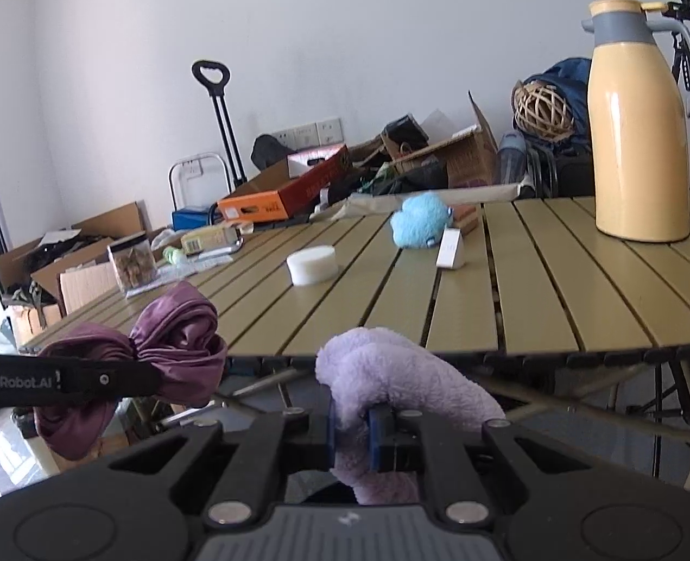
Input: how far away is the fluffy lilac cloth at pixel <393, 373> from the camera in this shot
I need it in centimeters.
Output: 12.2 centimeters.
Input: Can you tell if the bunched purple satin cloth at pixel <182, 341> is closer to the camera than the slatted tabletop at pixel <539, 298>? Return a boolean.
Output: True
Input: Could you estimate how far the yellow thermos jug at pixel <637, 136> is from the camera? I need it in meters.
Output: 0.364 meters.
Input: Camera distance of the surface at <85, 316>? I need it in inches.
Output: 23.3 inches.
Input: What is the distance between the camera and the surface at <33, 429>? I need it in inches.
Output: 26.8 inches.
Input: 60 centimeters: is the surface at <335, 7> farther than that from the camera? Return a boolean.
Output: True
